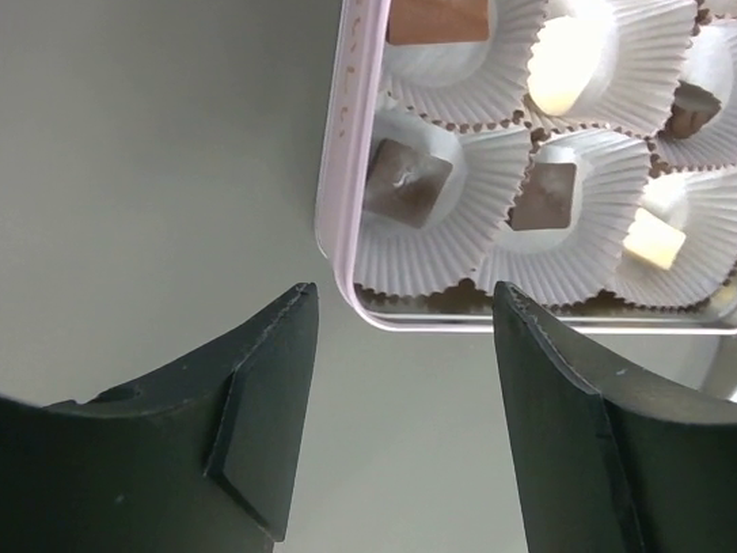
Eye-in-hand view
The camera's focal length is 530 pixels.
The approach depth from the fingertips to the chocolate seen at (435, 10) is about 8.4 cm.
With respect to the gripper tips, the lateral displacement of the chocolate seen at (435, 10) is 0.9 cm to the right.
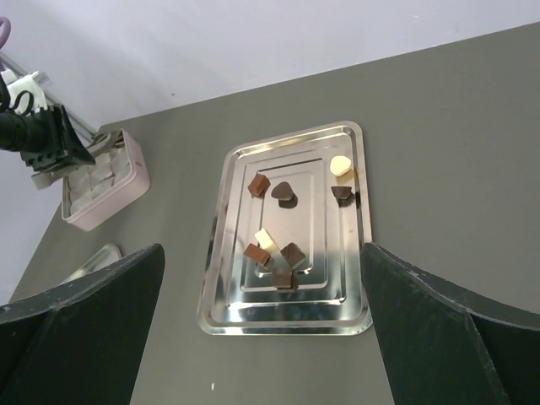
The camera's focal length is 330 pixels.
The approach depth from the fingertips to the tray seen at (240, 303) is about 11.9 cm.
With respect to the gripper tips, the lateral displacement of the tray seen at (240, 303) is 3.8 cm to the left.
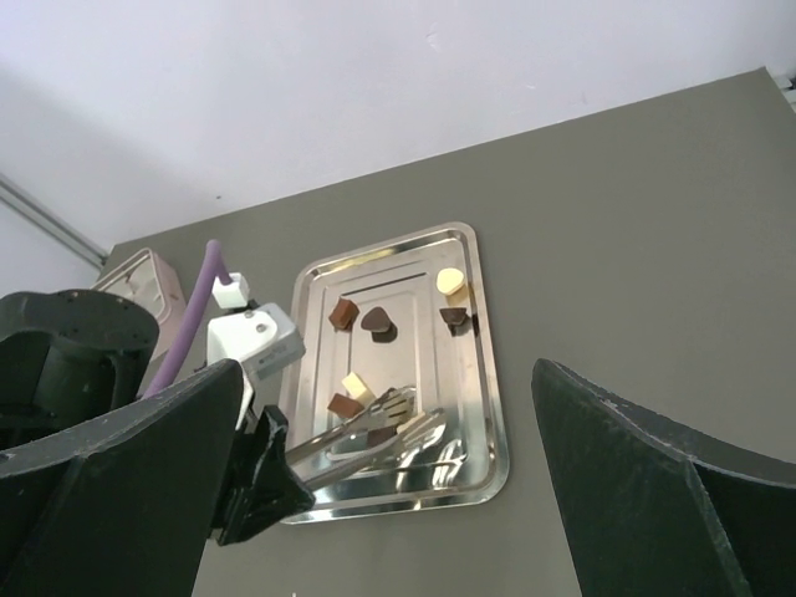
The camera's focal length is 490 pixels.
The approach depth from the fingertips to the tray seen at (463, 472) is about 9.2 cm.
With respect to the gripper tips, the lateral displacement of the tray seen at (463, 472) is 6.6 cm to the right.
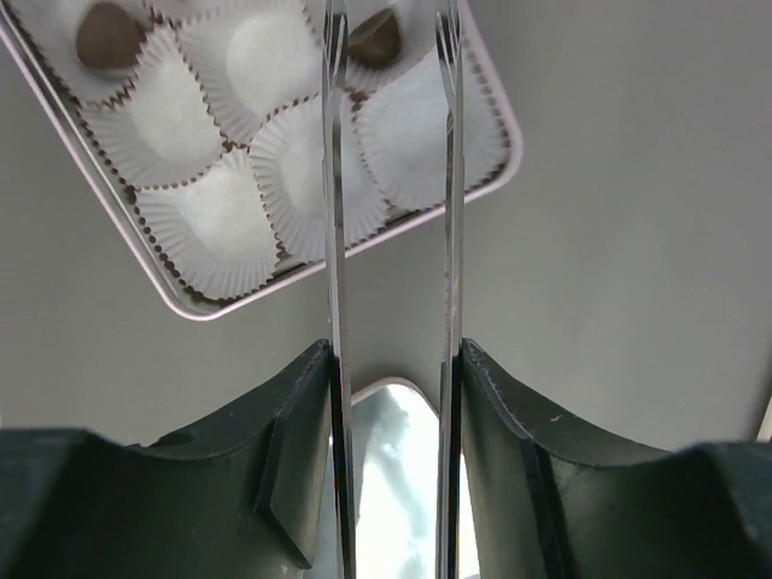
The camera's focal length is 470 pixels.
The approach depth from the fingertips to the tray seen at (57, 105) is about 12.0 cm.
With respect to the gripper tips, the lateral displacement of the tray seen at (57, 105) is 15.6 cm to the left.
